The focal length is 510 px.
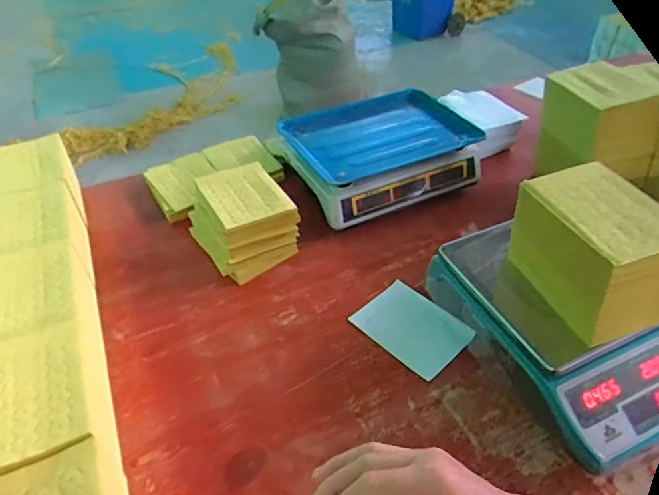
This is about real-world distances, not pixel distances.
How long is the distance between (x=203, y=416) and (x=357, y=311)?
252 mm

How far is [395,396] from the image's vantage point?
0.64 metres

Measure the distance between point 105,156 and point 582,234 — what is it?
258.8cm

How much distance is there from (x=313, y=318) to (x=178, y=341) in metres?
0.19

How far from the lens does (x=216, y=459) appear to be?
598 millimetres

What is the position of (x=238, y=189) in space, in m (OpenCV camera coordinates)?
(-0.150, -0.096, 0.839)

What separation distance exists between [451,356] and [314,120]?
0.53m

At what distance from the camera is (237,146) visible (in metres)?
1.05

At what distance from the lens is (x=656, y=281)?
0.54 m

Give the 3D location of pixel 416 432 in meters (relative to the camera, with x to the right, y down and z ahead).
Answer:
(0.103, 0.217, 0.601)

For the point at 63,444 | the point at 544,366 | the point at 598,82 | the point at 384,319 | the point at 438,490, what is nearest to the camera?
the point at 438,490

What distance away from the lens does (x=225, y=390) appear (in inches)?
26.13

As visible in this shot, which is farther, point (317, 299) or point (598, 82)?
point (598, 82)

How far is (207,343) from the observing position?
2.365 ft

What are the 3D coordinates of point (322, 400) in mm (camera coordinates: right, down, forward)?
(-9, 191, 640)

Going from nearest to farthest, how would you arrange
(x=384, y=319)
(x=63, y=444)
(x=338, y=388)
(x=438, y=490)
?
(x=438, y=490), (x=63, y=444), (x=338, y=388), (x=384, y=319)

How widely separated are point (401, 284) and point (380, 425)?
22.9 cm

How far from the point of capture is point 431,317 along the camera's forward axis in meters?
0.73

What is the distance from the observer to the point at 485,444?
1.929 feet

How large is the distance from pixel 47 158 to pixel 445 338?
0.71 metres

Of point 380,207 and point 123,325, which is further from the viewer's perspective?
point 380,207

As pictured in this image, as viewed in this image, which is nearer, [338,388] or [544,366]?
[544,366]

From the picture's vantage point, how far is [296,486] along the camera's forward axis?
1.849 feet
